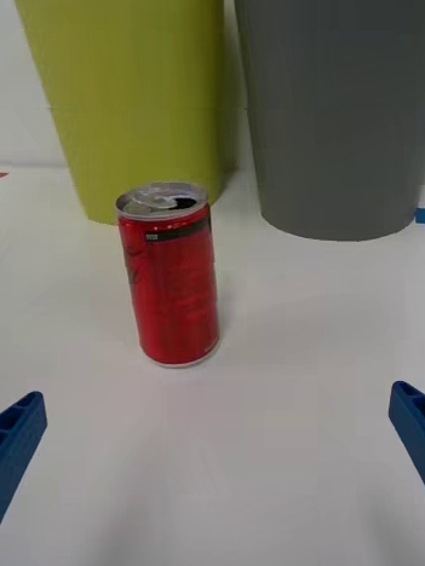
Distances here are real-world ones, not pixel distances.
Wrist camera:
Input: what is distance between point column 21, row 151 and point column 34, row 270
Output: 13.3 inches.
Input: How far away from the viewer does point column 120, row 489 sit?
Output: 8.9 inches.
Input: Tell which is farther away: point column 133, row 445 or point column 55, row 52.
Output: Point column 55, row 52.
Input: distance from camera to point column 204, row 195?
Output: 10.5 inches.
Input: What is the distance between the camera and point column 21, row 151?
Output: 26.7 inches.
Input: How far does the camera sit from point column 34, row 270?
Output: 16.4 inches.
